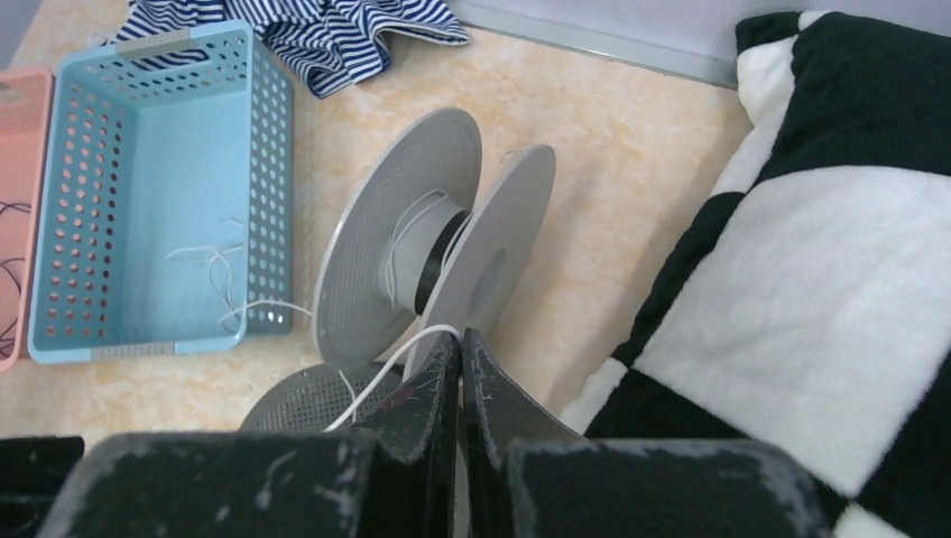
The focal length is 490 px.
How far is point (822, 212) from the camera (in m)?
0.250
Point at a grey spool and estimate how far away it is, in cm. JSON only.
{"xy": [305, 402], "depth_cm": 37.8}
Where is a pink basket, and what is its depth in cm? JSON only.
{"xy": [25, 83], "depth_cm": 48.2}
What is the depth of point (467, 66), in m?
0.481
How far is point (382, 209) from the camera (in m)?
0.285
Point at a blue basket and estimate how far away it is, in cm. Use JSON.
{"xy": [169, 150], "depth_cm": 52.4}
